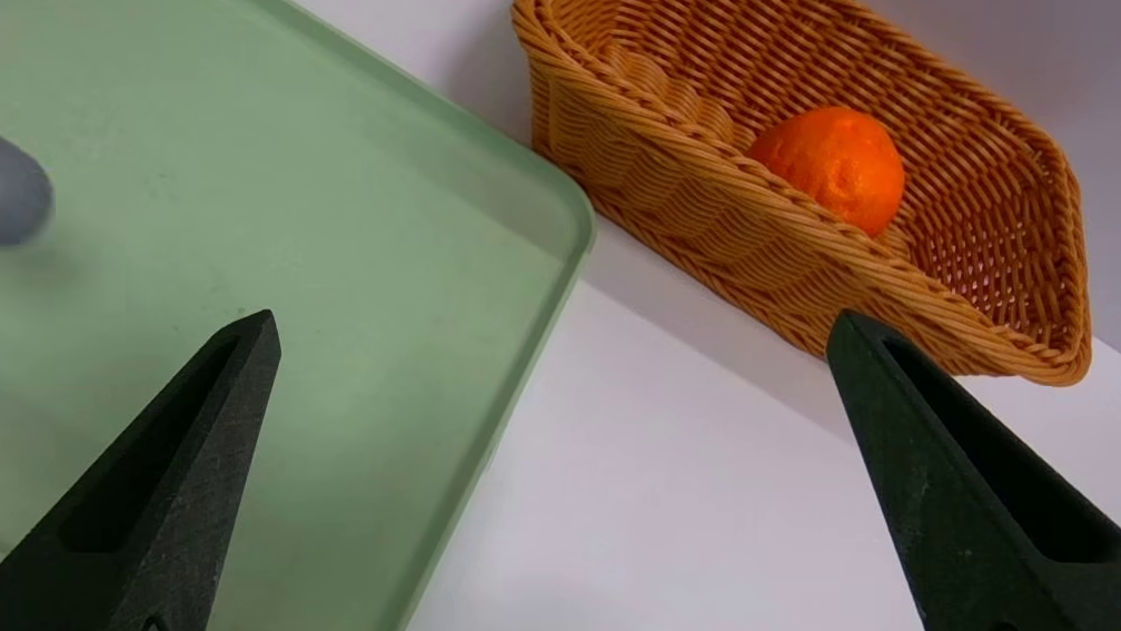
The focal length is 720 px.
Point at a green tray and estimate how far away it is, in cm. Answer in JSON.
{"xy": [277, 183], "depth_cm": 31.0}
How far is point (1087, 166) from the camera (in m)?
0.412
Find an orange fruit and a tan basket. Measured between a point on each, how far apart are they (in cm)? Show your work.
Orange fruit: at (831, 151), depth ~ 32.6 cm
Tan basket: at (687, 49), depth ~ 42.6 cm
Gap in the image plane ~ 9.8 cm
Depth gap = 42.6 - 32.6 = 10.0 cm
Total distance = sqrt(gap in the image plane**2 + depth gap**2) = sqrt(9.8**2 + 10.0**2) = 14.0 cm
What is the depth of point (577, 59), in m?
0.281
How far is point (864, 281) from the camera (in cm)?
30.0
